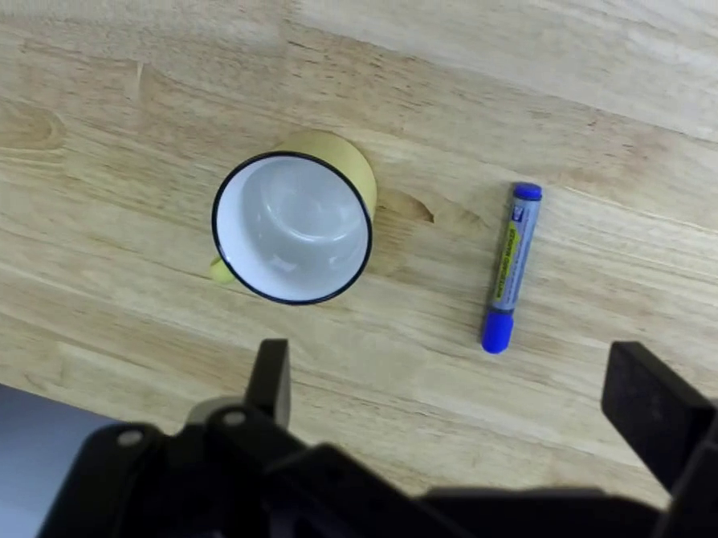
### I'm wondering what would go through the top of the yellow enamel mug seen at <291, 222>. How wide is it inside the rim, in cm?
8.8

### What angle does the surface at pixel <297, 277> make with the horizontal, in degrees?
90

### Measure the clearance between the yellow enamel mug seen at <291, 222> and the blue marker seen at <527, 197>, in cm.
8.8

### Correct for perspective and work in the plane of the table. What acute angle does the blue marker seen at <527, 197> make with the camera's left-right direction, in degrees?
86

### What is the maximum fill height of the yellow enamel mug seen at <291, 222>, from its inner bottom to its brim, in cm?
8.1

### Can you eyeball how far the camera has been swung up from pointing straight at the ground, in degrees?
25

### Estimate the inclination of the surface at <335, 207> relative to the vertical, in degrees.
87

